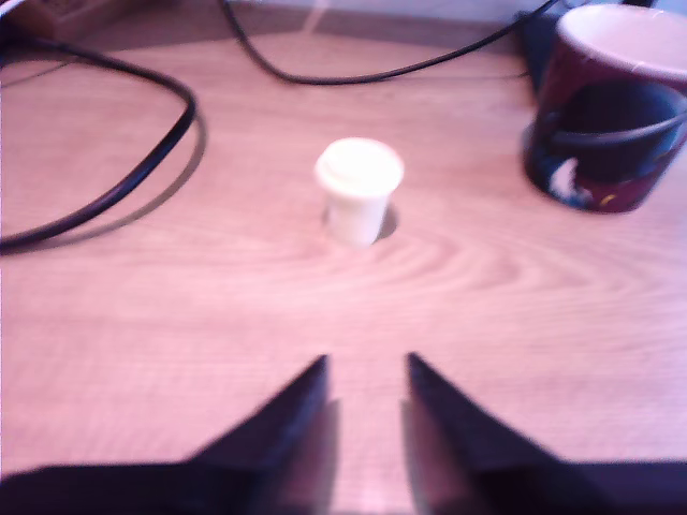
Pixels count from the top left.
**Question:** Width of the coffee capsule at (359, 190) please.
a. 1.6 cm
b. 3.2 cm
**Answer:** b

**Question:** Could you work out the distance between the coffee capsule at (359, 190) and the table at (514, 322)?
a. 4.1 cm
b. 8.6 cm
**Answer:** b

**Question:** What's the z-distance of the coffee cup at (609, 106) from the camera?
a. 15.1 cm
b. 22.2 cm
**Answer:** b

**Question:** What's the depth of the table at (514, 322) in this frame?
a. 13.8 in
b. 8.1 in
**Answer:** b

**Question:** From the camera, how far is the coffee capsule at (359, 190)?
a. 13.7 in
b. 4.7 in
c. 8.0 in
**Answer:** c

